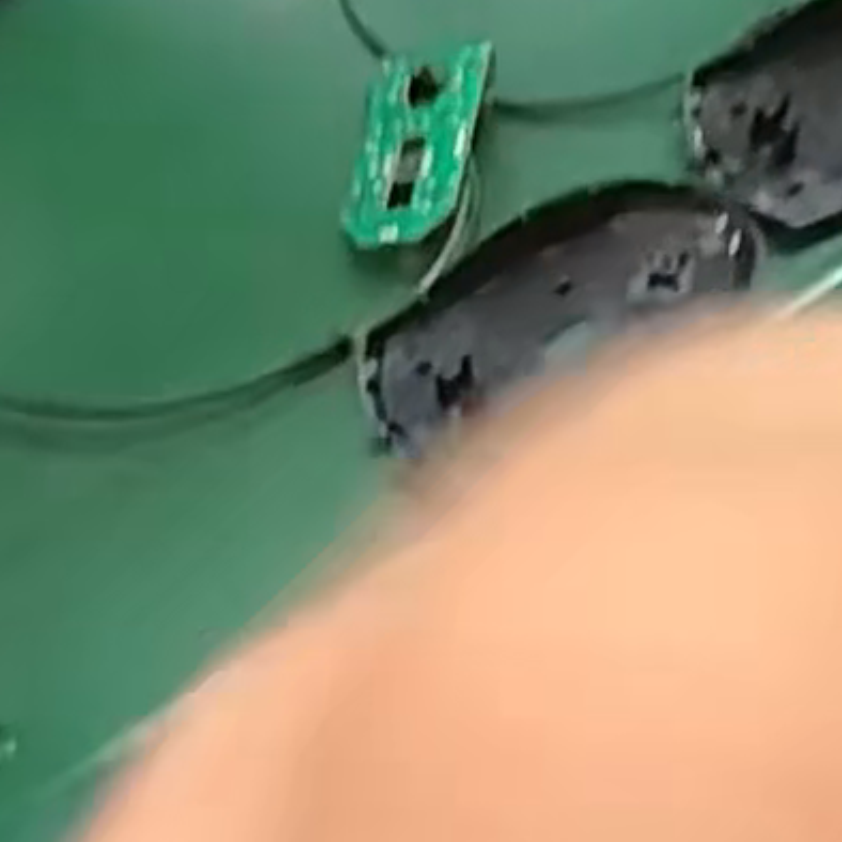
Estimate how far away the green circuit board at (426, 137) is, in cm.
44.4
